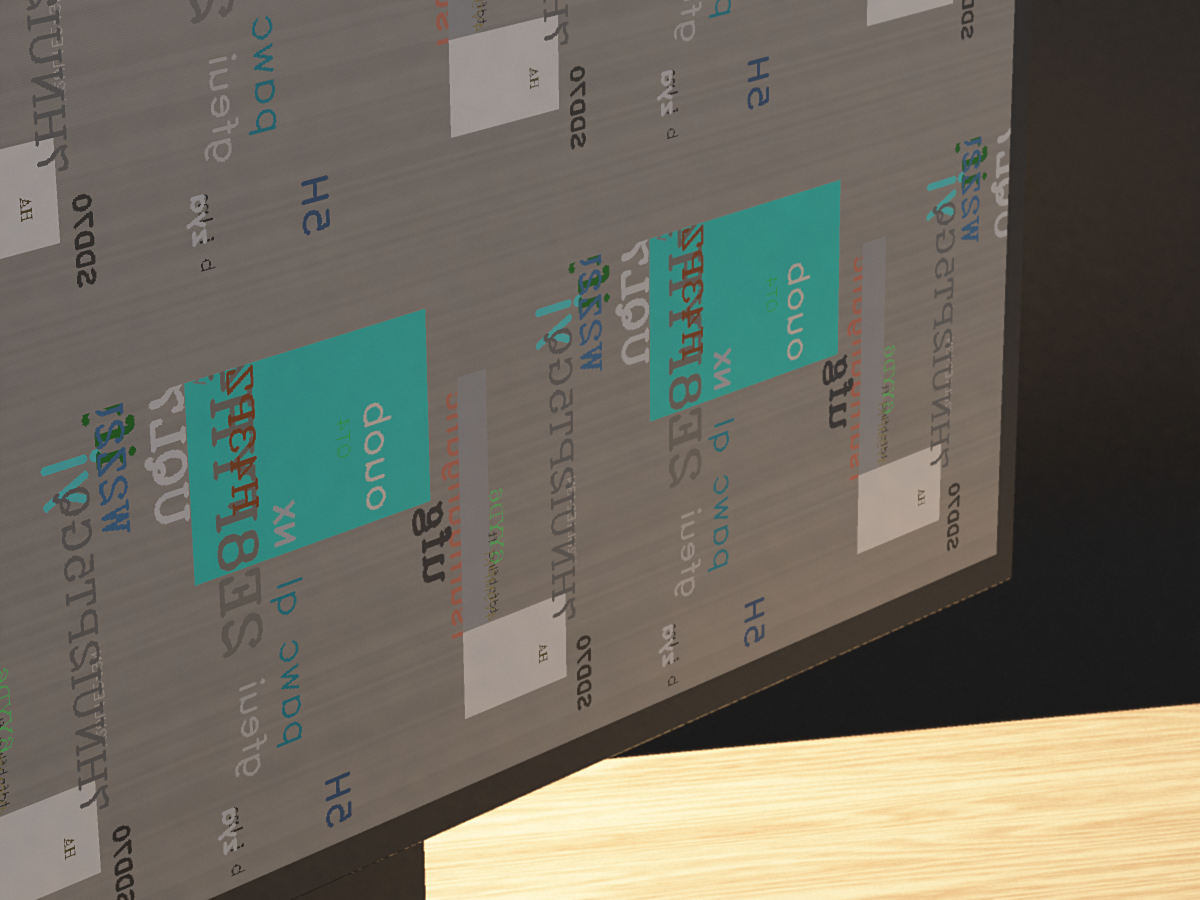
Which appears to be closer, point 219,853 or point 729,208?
point 219,853

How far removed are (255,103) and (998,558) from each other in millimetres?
369

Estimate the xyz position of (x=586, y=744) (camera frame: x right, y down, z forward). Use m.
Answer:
(-0.004, 0.085, 1.015)

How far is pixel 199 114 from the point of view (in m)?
0.854

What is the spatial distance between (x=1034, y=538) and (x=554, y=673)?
2.089 feet

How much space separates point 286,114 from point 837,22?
209mm

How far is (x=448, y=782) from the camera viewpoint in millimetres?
976

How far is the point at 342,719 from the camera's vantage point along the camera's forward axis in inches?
37.00

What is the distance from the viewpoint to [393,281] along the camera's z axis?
914 mm

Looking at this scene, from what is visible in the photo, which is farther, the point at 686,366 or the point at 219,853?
the point at 686,366

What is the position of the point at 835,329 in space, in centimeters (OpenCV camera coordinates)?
(7.0, -3.6, 105.1)

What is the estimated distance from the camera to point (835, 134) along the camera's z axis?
1.029 metres

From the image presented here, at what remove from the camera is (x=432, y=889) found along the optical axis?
1.236 meters

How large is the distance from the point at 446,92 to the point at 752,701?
2.380ft

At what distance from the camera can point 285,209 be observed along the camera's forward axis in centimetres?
88.1

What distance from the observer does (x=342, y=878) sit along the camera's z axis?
0.969 m

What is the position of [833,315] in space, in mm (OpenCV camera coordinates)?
(70, -40, 1049)

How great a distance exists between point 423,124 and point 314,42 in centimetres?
4.6

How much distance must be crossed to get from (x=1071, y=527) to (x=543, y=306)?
0.686 meters

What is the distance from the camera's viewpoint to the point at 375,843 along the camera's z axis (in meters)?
0.962

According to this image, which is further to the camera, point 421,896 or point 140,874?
point 421,896
